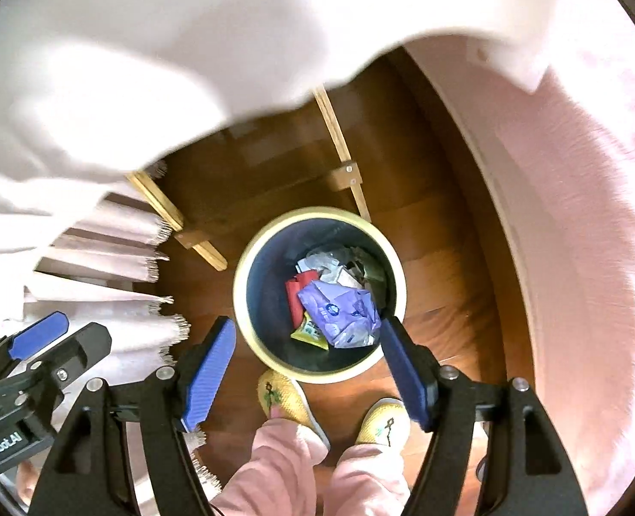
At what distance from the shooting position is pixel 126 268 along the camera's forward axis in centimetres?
58.3

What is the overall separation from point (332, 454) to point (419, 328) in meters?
0.418

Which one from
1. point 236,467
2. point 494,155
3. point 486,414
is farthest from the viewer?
point 236,467

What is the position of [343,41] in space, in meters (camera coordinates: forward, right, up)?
(0.061, 0.008, 0.066)

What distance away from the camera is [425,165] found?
1.886 ft

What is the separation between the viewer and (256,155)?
686 millimetres

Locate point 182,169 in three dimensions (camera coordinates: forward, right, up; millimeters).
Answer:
(747, -440, 285)

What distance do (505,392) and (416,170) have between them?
601 mm

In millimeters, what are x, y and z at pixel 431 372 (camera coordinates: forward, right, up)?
(78, 39, -39)

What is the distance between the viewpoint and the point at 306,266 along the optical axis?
19.61 inches

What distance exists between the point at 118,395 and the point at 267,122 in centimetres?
76.8

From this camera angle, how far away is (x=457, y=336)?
0.533m

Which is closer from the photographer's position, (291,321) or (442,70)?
(442,70)

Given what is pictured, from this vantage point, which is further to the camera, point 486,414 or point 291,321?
point 291,321

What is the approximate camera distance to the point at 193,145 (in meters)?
0.745

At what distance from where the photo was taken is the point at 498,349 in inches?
19.87

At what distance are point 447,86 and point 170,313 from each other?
2.930 feet

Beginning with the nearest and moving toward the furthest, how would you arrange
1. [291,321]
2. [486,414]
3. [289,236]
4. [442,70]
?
1. [486,414]
2. [442,70]
3. [289,236]
4. [291,321]

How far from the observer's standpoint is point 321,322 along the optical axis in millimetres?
447

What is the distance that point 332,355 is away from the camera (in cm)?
46.3

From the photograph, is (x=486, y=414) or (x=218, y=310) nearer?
(x=486, y=414)

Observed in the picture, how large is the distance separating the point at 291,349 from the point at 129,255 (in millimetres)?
514

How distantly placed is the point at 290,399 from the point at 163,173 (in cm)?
77.6
